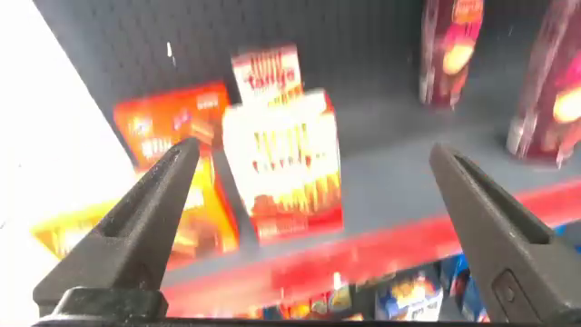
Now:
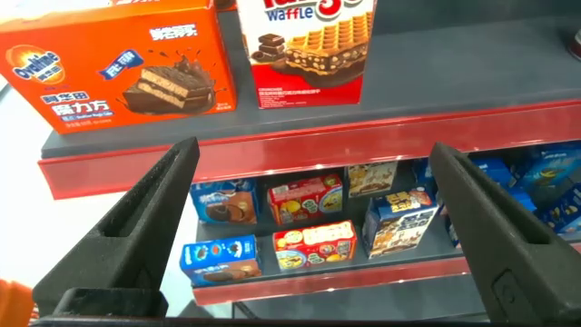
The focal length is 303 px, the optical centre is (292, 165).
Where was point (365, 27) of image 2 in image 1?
[335, 178]
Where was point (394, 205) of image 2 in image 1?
[399, 300]
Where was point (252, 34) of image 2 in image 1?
[248, 195]
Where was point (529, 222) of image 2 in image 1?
on the gripper
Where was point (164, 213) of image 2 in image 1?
on the gripper
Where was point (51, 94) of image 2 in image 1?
hidden
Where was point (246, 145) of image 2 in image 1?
[251, 281]
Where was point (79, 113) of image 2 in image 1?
hidden
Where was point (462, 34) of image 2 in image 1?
[420, 147]
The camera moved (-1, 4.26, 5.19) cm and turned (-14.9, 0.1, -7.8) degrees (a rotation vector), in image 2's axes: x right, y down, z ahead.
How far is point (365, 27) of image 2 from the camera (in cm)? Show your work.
Match in image 1: (335, 178)
Lens distortion: small
With the camera's turn undone = (335, 178) rotated by (14.9, -0.1, 7.8) degrees = (339, 104)
Disparity in y = 104 - 27 = 77 px
Pixels from centre = 104 - 165 = -61 px
Depth = (focal length × move down - pixels from centre × move ahead) / disparity = (303 × 4.26 - (-61) × 5.19) / 77 = (1290.78 - (-316.59)) / 77 = 1607.37 / 77 = 20.9 cm
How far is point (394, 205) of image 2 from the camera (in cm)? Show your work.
Match in image 1: (399, 300)
Lens distortion: small
With the camera's turn undone = (399, 300) rotated by (14.9, -0.1, 7.8) degrees = (377, 226)
Disparity in y = 226 - 205 = 21 px
Pixels from centre = 226 - 165 = 61 px
Depth = (focal length × move down - pixels from centre × move ahead) / disparity = (303 × 4.26 - 61 × 5.19) / 21 = (1290.78 - 316.59) / 21 = 974.19 / 21 = 46.4 cm
